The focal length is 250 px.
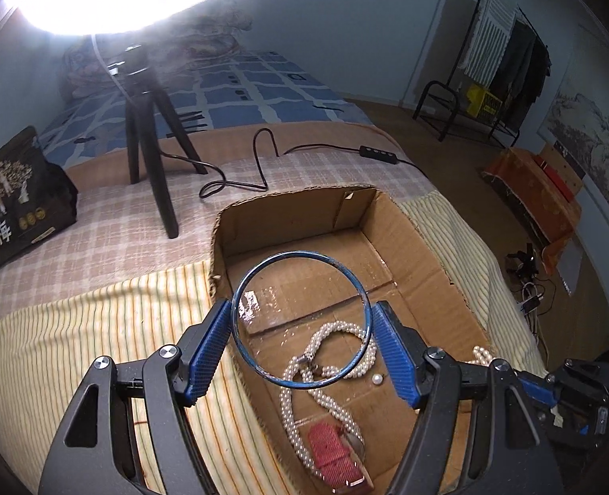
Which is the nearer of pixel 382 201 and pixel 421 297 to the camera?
pixel 421 297

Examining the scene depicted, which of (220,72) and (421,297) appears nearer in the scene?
(421,297)

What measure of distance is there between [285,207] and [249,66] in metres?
0.87

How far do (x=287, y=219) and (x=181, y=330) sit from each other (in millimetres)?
138

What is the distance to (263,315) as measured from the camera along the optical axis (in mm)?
198

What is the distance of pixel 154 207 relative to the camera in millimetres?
254

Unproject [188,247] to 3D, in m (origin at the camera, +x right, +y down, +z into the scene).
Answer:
(-0.119, 0.001, 0.233)

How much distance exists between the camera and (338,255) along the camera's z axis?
0.816 ft

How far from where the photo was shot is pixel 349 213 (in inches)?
9.98

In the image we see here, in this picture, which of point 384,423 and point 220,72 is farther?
point 220,72

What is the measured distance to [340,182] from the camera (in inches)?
13.22

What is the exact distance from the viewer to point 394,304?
0.23 meters

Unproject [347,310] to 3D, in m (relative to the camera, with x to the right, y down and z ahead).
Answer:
(0.039, 0.058, 0.215)

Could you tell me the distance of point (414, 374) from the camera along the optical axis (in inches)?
2.60

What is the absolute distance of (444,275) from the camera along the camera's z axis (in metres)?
0.19

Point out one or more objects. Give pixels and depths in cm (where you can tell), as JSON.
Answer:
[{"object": "thin blue bangle", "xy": [260, 267]}, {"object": "black bag", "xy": [17, 196]}, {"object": "red-strapped watch", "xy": [333, 458]}, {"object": "open cardboard box", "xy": [400, 246], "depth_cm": 22.8}, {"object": "striped yellow cloth", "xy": [81, 331]}, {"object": "twisted pearl necklace", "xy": [327, 371]}]

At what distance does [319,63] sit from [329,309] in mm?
1620

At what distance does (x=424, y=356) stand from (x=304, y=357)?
0.393ft
